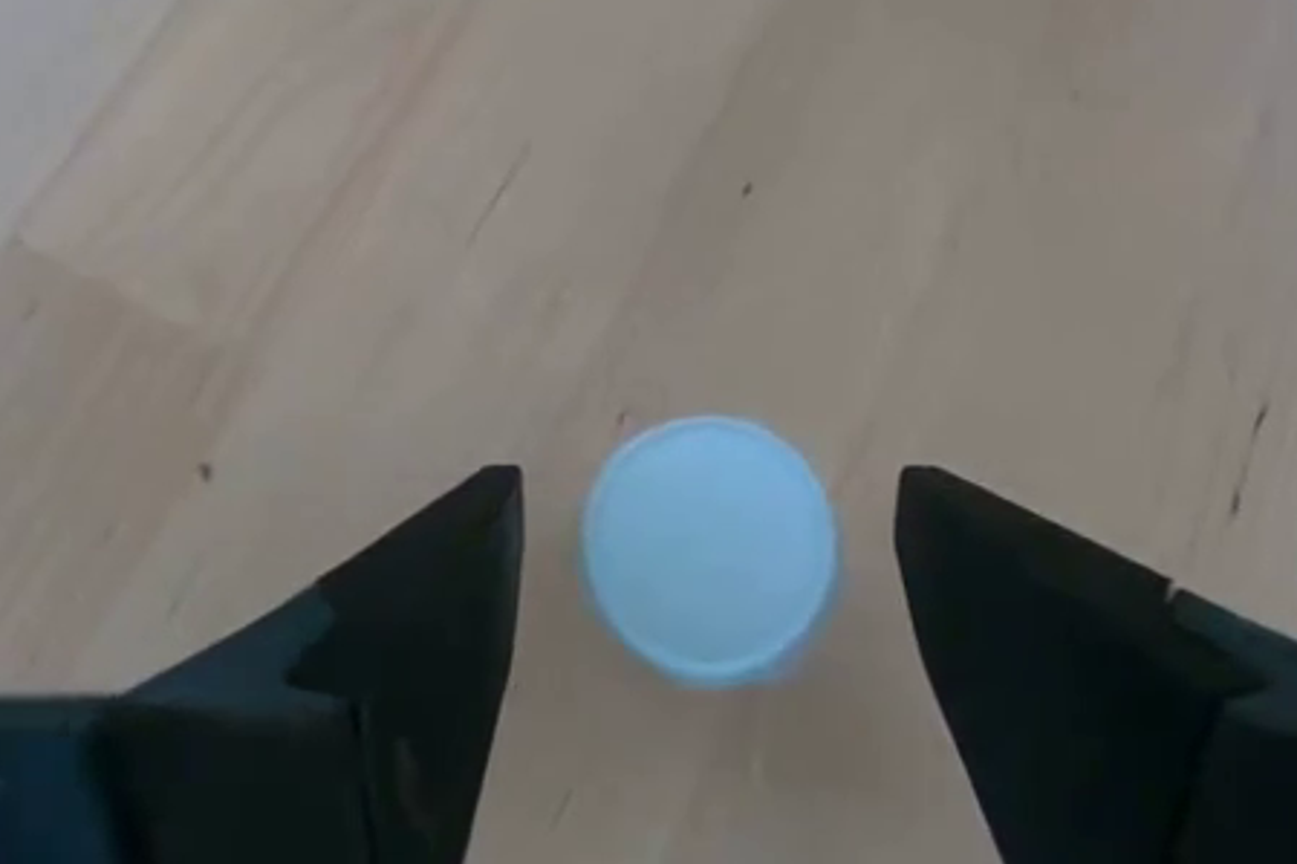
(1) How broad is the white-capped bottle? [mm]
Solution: That'd be about 26 mm.
